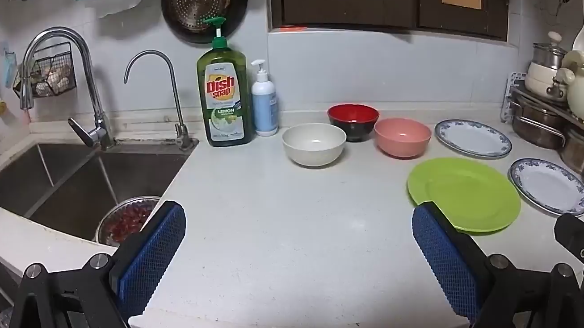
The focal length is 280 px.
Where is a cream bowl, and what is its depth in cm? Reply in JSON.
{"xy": [313, 137], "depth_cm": 59.4}
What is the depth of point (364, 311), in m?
0.243
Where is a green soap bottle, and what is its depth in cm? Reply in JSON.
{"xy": [221, 66], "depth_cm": 54.9}
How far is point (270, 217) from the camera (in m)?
0.399
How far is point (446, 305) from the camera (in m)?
0.229
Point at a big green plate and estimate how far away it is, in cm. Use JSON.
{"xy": [476, 197], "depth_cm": 39.6}
